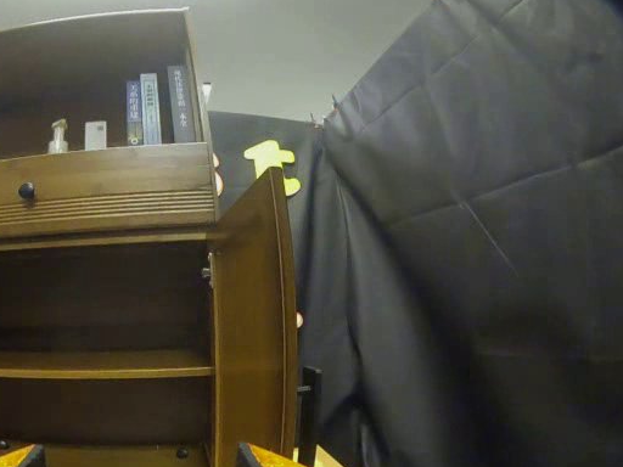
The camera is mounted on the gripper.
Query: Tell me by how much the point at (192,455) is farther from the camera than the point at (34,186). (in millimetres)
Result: 254
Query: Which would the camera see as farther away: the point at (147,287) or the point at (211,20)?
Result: point at (211,20)
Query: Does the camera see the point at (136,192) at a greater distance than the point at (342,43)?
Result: Nope
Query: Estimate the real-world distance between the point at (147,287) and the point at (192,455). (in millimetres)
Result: 472
